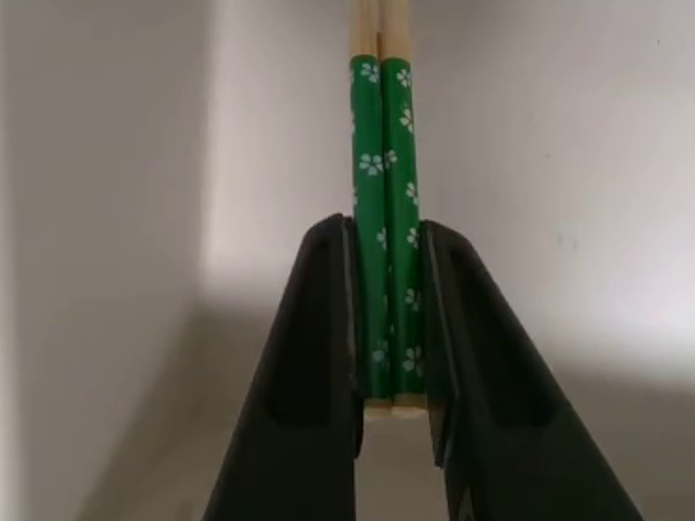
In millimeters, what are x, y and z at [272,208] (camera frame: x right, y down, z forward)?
(-33, -22, 268)

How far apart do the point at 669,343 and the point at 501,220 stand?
9.0cm

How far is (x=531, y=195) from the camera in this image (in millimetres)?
256

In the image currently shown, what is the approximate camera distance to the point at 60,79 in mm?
161

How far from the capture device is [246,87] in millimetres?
253

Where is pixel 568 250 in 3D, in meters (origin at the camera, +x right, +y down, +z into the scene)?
(0.094, -0.004, 0.260)

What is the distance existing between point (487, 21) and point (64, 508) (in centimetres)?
23.3

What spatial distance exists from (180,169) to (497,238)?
133 millimetres

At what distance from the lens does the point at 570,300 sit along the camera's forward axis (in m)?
0.26

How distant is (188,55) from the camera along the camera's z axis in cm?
22.7

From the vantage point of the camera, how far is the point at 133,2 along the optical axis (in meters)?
0.19

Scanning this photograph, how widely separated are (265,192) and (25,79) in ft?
0.41

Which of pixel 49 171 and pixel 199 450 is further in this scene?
pixel 199 450

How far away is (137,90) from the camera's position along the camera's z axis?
19.9 centimetres

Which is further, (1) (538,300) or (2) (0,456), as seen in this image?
(1) (538,300)

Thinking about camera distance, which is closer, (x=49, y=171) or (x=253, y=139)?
(x=49, y=171)

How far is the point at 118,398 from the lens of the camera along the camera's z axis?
0.22 m

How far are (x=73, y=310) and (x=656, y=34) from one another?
9.11 inches

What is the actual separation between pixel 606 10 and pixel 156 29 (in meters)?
0.17

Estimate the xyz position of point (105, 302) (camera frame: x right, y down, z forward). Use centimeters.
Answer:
(-8.1, 1.4, 20.4)

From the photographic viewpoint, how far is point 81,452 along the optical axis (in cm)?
20.4
